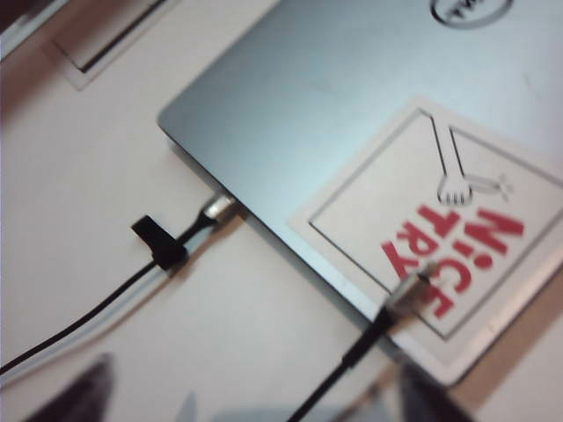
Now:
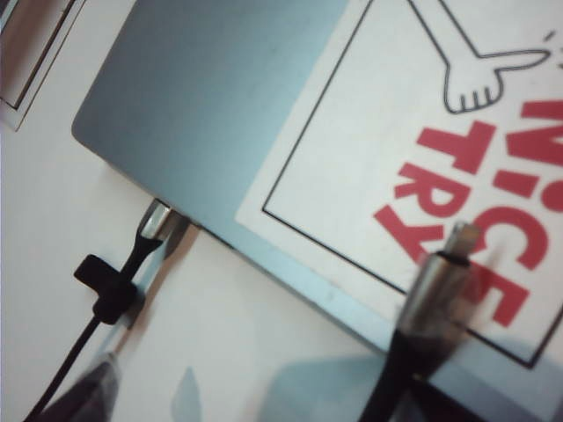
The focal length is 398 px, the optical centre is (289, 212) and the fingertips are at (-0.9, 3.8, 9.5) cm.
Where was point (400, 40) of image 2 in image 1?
[422, 150]
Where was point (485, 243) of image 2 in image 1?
[439, 274]
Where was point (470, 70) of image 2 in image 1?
[456, 181]
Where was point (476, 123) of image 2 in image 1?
[451, 211]
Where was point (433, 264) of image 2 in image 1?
[412, 278]
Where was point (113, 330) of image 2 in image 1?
[155, 275]
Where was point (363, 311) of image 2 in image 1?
[362, 296]
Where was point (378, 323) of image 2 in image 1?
[370, 304]
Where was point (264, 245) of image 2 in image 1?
[305, 245]
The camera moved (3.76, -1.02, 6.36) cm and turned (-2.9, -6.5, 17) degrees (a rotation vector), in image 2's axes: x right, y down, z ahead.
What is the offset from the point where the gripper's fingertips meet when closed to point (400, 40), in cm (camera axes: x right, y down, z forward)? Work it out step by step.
In image 1: (422, 150)
Lens distortion: small
With the camera's turn undone = (422, 150) rotated by (2.9, 6.5, -17) degrees = (447, 81)
Disparity in x = 447 - 400 = 47 px
Pixels from centre = 447 - 289 = 158 px
Depth = (focal length × move right - pixels from centre × move ahead) / disparity = (398 × 3.76 - 158 × 6.36) / 47 = (1496.48 - 1004.88) / 47 = 491.6 / 47 = 10.5 cm
Right of the camera = (x - centre x) × depth / focal length = (400 - 289) × 10.5 / 398 = 2.9 cm
Down from the camera = (y - centre y) × depth / focal length = (40 - 212) × 10.5 / 398 = -4.5 cm
Offset = (right, down, depth) - fingertips = (2.9, -4.5, 10.5) - (-0.9, 3.8, 9.5) = (3.8, -8.3, 1.0) cm
Between the fingers? no
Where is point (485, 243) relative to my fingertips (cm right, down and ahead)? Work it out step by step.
In image 1: (439, 274)
Lens distortion: small
With the camera's turn undone = (439, 274) rotated by (2.9, 6.5, -17) degrees = (501, 201)
Disparity in y = 201 - 243 = -42 px
Pixels from centre = 201 - 212 = -11 px
Depth = (focal length × move down - pixels from centre × move ahead) / disparity = (398 × (-1.02) - (-11) × 6.36) / (-42) = (-405.96 - (-69.96)) / (-42) = -336 / (-42) = 8.0 cm
Right of the camera = (x - centre x) × depth / focal length = (485 - 289) × 8.0 / 398 = 3.9 cm
Down from the camera = (y - centre y) × depth / focal length = (243 - 212) × 8.0 / 398 = 0.6 cm
Offset = (right, down, depth) - fingertips = (3.9, 0.6, 8.0) - (-0.9, 3.8, 9.5) = (4.8, -3.2, -1.5) cm
Between the fingers? no
